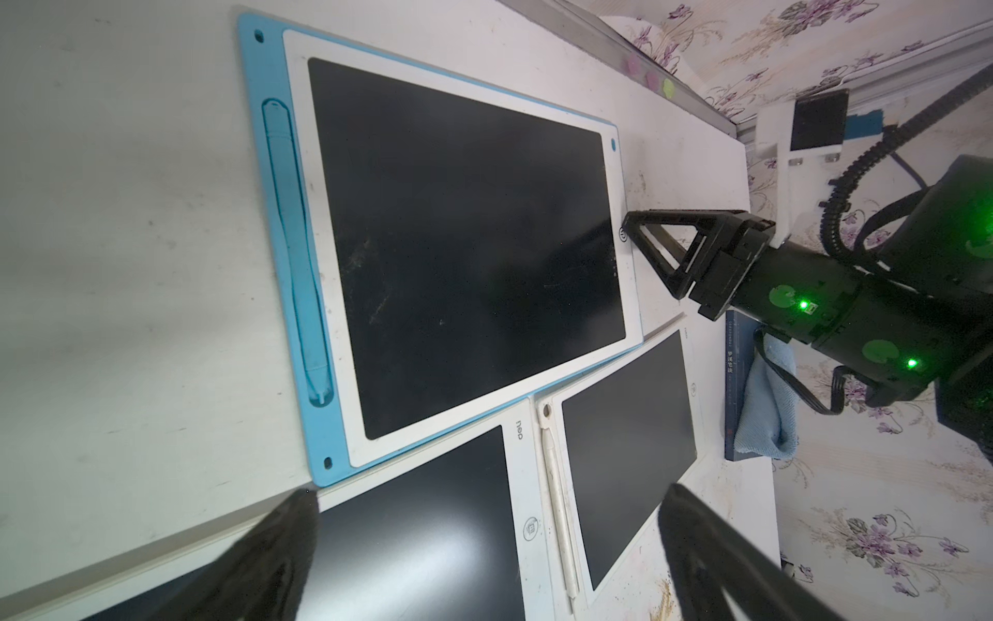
How far ahead of the fingertips, along the approach axis, is the drawing tablet near <463, 241>, in cm? 13.8
I need to point straight at the drawing tablet near <463, 241>. How much left/right, how much up/down, in cm? Positive means left and down. (1.6, -2.7)
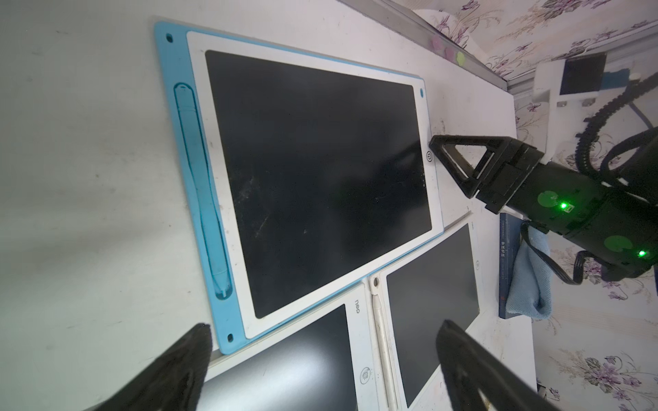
How far ahead of the fingertips, along the approach axis, is the round power symbol near <429, 156>, in cm? 23.0
I need to point straight at the round power symbol near <429, 156>. How much left/right, how much up/down, in cm? Count left and down as positive. (-13.6, -0.3)
